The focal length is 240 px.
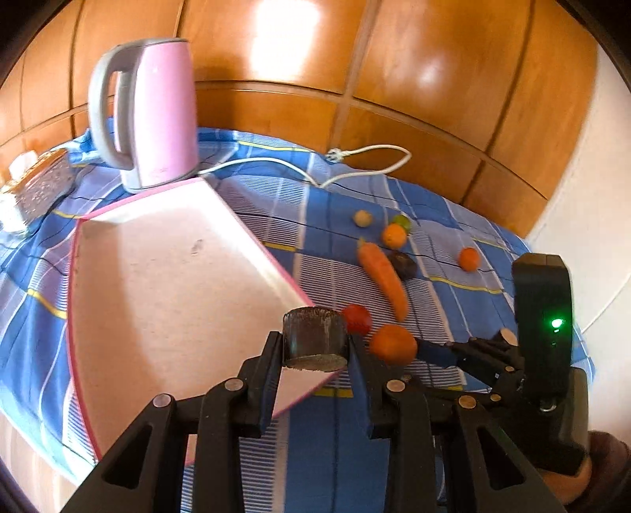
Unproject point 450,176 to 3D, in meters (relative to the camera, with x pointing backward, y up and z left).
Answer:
(-0.508, 0.250, -0.351)

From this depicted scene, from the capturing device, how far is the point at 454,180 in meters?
0.514

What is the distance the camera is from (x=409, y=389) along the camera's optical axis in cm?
7.2

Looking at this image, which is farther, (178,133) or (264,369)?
(178,133)

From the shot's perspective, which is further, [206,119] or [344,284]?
[206,119]

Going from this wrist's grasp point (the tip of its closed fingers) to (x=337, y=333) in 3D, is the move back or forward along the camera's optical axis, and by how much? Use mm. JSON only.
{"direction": "back", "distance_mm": 22}

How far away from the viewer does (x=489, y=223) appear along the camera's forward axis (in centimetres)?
52.8

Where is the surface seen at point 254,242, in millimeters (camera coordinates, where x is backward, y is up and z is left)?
(-214, 30, 53)

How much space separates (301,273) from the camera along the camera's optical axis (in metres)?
0.248

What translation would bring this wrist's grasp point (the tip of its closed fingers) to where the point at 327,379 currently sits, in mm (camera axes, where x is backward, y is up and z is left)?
(-12, -31, -9)

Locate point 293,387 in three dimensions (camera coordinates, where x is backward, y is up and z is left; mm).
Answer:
(-159, -80, 14)

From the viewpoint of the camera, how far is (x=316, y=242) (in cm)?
28.9

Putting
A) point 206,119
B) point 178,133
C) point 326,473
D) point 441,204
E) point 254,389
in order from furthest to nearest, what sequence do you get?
point 441,204 → point 206,119 → point 178,133 → point 326,473 → point 254,389

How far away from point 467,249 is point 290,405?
35.3cm

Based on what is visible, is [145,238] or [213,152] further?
[213,152]

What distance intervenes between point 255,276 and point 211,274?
0.043 m

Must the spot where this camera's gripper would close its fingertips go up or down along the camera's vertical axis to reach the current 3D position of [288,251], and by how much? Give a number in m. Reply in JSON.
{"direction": "up", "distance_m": 0.060}

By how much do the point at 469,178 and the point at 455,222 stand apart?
184mm

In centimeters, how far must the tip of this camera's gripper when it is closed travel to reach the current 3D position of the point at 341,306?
10.3

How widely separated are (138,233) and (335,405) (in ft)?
0.909

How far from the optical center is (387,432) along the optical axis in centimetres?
6.3

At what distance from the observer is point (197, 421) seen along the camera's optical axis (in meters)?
0.063

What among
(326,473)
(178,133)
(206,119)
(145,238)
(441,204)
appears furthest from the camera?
(441,204)

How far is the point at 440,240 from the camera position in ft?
1.224

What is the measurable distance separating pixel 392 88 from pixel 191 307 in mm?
526

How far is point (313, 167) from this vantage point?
451mm

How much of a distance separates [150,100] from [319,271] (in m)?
0.319
